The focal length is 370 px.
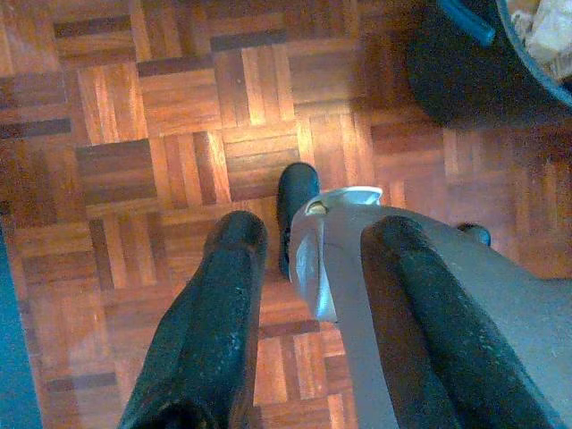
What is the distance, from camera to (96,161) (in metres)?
0.61

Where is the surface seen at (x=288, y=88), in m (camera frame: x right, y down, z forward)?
(-0.005, -0.209, 0.615)

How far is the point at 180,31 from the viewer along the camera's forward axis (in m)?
0.59

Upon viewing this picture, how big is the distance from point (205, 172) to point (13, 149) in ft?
1.05

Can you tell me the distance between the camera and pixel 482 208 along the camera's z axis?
665mm

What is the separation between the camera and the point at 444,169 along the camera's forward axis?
650 mm

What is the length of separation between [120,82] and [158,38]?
0.316 feet

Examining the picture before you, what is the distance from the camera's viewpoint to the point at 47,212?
0.62 m

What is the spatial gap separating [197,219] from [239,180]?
0.10 metres

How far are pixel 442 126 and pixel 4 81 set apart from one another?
73.7 cm

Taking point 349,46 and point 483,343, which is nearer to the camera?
point 483,343

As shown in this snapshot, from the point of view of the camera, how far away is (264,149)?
2.062 feet

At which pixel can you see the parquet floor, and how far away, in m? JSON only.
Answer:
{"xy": [134, 134], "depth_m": 0.613}

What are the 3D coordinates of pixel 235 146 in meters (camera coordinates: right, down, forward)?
(-0.095, -0.114, 0.626)

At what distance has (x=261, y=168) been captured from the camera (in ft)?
2.08

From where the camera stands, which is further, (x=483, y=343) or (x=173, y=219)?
(x=173, y=219)

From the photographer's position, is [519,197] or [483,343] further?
[519,197]

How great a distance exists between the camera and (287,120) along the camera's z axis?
2.046 ft
